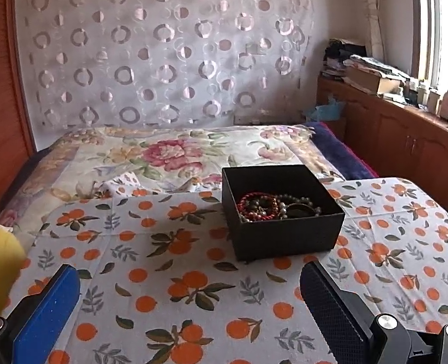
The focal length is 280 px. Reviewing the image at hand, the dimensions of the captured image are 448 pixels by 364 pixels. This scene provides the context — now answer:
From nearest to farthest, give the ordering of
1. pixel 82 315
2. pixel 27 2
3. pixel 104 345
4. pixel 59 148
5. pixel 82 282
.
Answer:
pixel 104 345, pixel 82 315, pixel 82 282, pixel 59 148, pixel 27 2

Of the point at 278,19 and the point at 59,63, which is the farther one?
the point at 278,19

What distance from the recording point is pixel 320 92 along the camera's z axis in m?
2.204

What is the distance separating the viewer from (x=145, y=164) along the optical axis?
1106 millimetres

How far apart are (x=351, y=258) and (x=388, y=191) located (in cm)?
22.2

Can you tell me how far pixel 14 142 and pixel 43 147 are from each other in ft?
3.943

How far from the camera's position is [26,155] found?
3.451 ft

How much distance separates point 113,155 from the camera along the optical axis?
1.166 m

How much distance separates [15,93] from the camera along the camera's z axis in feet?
3.029

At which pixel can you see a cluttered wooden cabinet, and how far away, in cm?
(405,124), 134.9 cm

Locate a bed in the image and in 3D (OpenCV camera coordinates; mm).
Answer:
(173, 151), at (-228, -138, 1221)

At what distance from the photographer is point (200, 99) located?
2.114 metres

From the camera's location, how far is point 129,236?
0.335 metres

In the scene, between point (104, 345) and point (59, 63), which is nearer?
point (104, 345)

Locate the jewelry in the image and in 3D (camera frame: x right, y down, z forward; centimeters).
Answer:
[274,206], at (6.6, 3.1, 35.2)

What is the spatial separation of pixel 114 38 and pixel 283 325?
210.2 centimetres

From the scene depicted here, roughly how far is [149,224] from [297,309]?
0.723 feet

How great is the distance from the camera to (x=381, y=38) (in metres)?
1.738

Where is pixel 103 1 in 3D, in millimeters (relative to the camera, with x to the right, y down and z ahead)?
(-837, -1349, 1564)

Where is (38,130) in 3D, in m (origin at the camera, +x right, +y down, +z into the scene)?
(-1.522, -0.444, 1.889)
